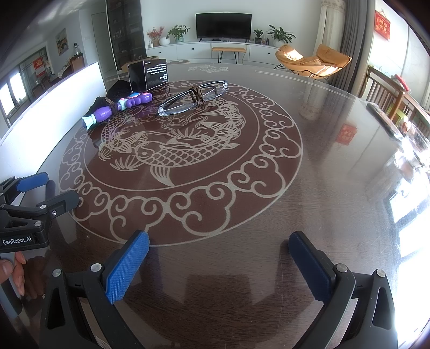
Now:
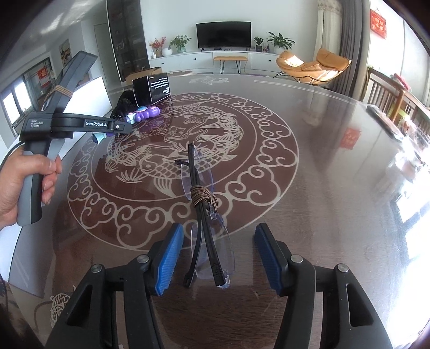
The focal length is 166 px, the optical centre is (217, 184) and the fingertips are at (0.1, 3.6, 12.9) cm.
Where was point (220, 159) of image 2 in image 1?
[222, 148]
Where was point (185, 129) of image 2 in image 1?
[184, 116]
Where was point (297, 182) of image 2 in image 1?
[302, 174]
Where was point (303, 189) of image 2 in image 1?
[307, 181]
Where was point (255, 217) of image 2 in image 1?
[260, 210]
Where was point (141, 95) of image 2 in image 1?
[136, 80]
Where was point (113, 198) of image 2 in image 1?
[106, 188]
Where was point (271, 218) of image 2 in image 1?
[277, 211]
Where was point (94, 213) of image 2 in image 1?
[86, 203]
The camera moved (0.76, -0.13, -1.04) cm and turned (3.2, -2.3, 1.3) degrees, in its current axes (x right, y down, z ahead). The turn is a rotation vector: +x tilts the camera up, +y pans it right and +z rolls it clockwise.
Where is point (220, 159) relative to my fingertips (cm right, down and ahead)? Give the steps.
In image 1: (222, 148)
Lens distortion: small
Without the rotation = (222, 148) rotated by (-3.2, 2.3, -1.3) degrees = (228, 157)
Parallax in x = 228 - 220 = 8 px, too small to triangulate
Estimated depth ≈ 18.2 cm
Right of the camera = (x - centre x) × depth / focal length = (220 - 217) × 18.2 / 166 = 0.3 cm
Down from the camera = (y - centre y) × depth / focal length = (159 - 184) × 18.2 / 166 = -2.7 cm
From the fingertips = (right, down, depth) - fingertips = (0.3, -2.7, 18.2) - (0.1, 3.6, 12.9) = (0.2, -6.3, 5.3) cm
Between the fingers? no
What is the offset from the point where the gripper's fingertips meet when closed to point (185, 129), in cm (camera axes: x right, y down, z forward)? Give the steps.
In image 1: (184, 116)
Lens distortion: small
Without the rotation = (184, 116) rotated by (-3.2, 2.3, -1.3) degrees = (190, 128)
Parallax in x = 190 - 185 = 5 px, too small to triangulate
Estimated depth ≈ 22.6 cm
Right of the camera ≈ -4.7 cm
Down from the camera ≈ -7.9 cm
From the fingertips = (right, down, depth) - fingertips = (-4.7, -7.9, 22.6) - (0.1, 3.6, 12.9) = (-4.8, -11.5, 9.7) cm
Between the fingers? no
